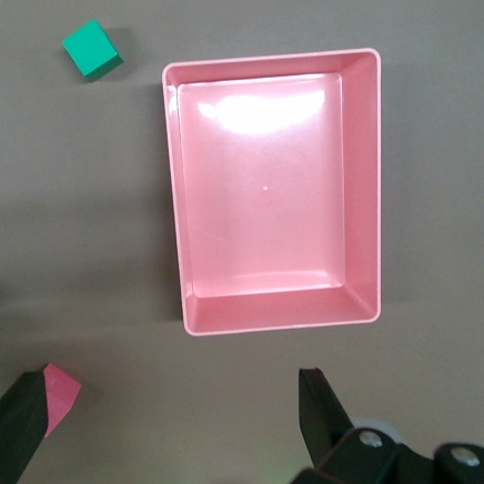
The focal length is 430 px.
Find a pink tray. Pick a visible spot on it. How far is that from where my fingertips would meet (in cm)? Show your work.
Where the fingertips would meet: at (172, 375), depth ≈ 16.4 cm
Pink tray: at (276, 134), depth ≈ 57.7 cm
Ahead = object depth - fingertip depth = 57.7 - 16.4 = 41.3 cm
Right of the fingertips ≈ 11.3 cm
Down from the fingertips ≈ -17.3 cm
Total distance = sqrt(ahead^2 + right^2 + down^2) = sqrt(41.3^2 + 11.3^2 + (-17.3)^2) = 46.2 cm
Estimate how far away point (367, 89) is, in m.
0.500
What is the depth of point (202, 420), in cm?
66.4
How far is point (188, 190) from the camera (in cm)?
59.1
